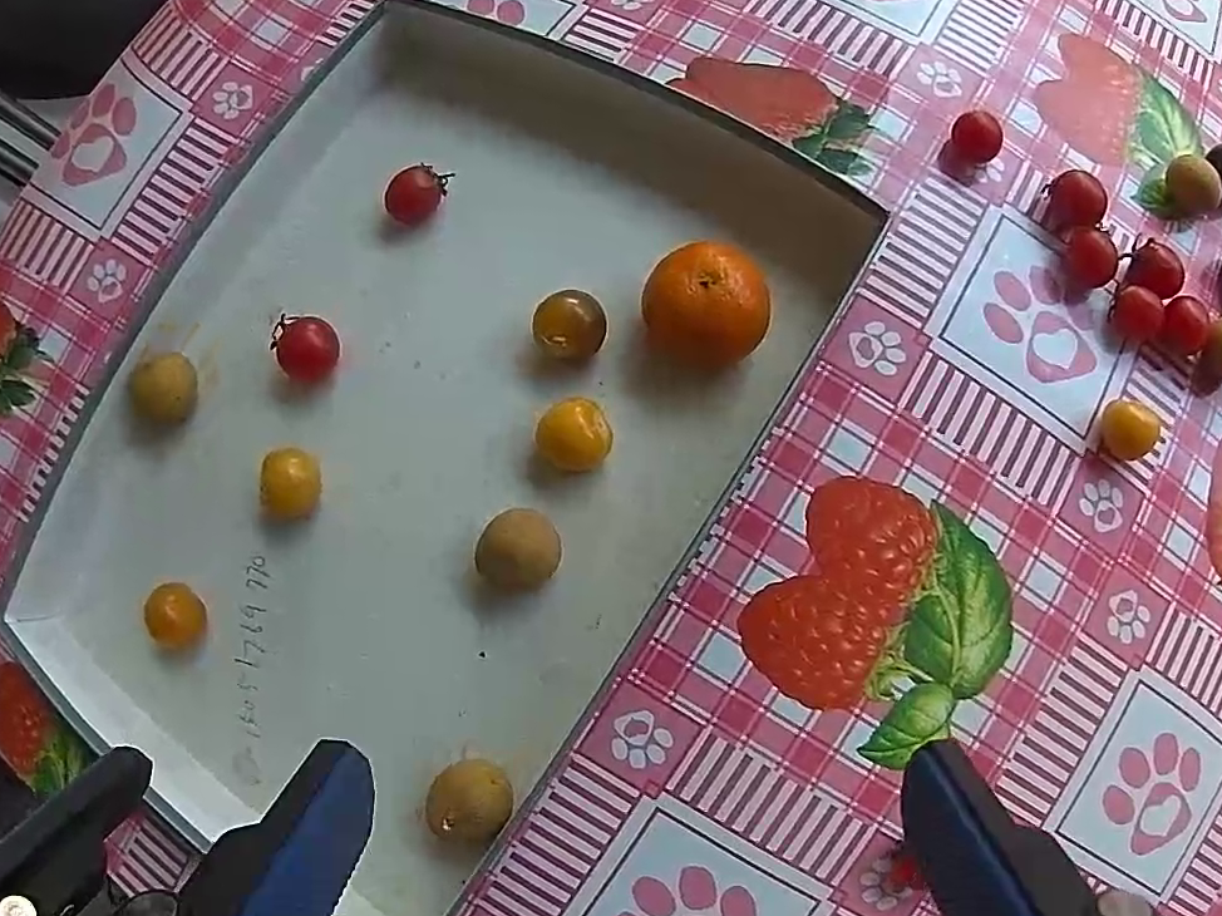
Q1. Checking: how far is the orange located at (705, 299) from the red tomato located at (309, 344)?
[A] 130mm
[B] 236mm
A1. [A] 130mm

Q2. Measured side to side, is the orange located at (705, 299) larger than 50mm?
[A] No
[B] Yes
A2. [A] No

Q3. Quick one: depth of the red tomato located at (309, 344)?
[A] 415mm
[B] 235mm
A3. [B] 235mm

